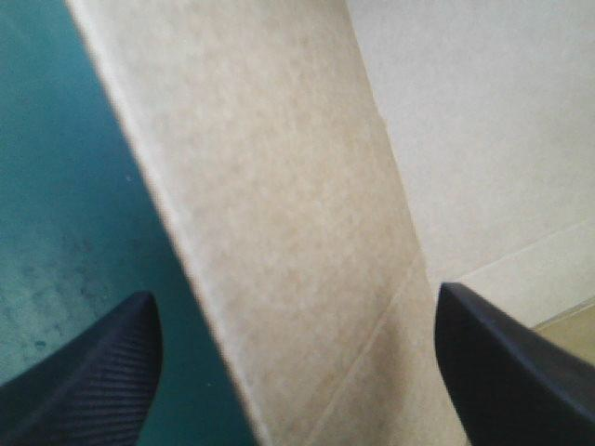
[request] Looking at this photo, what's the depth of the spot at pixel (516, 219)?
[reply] 211 millimetres
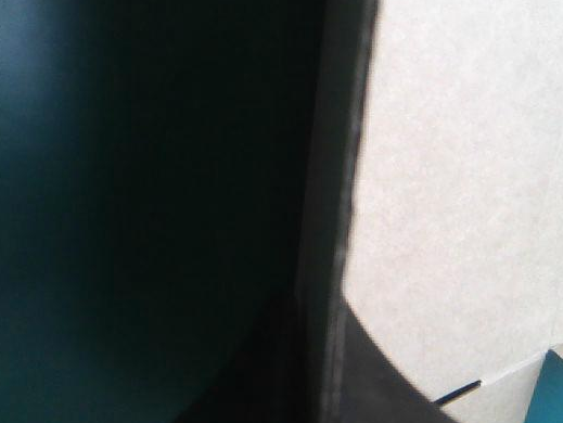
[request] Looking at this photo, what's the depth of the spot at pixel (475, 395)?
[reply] 274 millimetres
